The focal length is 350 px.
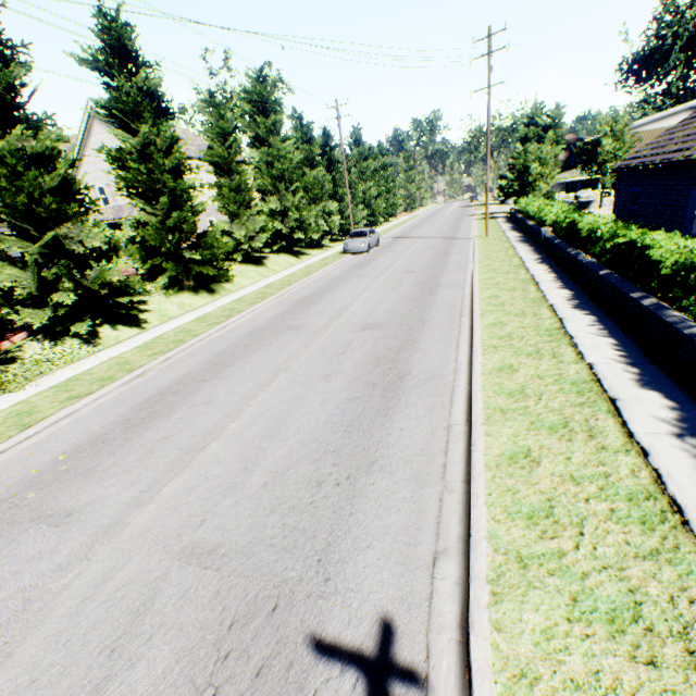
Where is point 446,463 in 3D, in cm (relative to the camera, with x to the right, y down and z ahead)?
(141, 166, 499)

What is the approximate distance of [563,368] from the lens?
6770 mm

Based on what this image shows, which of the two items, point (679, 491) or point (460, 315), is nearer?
point (679, 491)

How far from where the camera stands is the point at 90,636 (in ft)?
11.3

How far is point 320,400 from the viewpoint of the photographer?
7070mm

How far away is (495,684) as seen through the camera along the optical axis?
2633 mm

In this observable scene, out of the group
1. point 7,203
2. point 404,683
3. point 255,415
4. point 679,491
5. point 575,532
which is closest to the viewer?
point 404,683

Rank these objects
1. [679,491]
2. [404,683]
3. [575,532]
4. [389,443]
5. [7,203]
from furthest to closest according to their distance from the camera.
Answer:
[7,203] → [389,443] → [679,491] → [575,532] → [404,683]

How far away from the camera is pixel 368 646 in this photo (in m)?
3.07

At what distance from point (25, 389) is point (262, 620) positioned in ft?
33.6

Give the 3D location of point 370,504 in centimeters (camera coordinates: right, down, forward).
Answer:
(29, 202, 450)

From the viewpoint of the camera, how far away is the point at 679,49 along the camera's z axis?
51.8m

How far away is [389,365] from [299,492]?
3999 millimetres

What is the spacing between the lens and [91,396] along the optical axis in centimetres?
855

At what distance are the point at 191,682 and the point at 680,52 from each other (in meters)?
82.9

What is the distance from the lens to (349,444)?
567 cm

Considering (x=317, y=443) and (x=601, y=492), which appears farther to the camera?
(x=317, y=443)

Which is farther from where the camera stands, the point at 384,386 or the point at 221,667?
the point at 384,386

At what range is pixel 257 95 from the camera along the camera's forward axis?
2241 centimetres

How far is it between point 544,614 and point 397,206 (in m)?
58.6

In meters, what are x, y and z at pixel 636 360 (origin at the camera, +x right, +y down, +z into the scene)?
(5.54, 0.24, 6.68)

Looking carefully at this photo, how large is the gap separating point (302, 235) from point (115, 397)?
68.2ft

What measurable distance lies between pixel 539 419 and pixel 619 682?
3.34 meters
